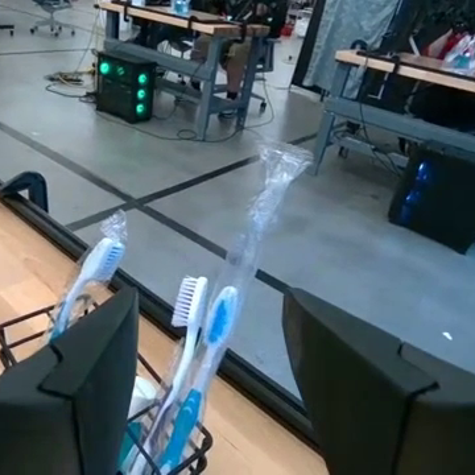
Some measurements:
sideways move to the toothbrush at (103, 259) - left: 0.053m
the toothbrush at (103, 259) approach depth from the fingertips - 0.135m
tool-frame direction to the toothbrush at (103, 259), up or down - down
